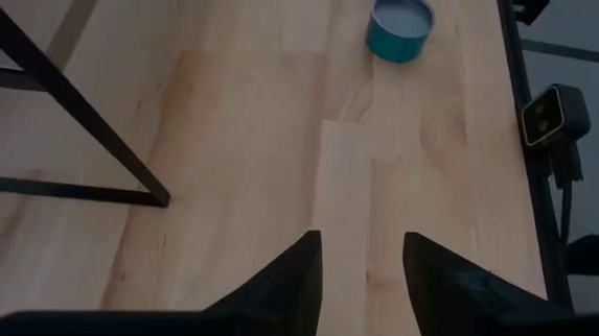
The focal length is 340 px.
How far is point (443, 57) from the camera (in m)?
0.359
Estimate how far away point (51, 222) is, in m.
0.245
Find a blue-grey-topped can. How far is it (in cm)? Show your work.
Pixel: (402, 17)
Edge pixels: (370, 22), (428, 36)
Size in pixels = √((428 - 370)² + (36 - 22)²) = 60 px
Real size ≈ 5.7 cm
Distance from the camera = focal length · real size / size in pixels = 340 · 5.7 / 60 = 32.3 cm
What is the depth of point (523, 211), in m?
0.300
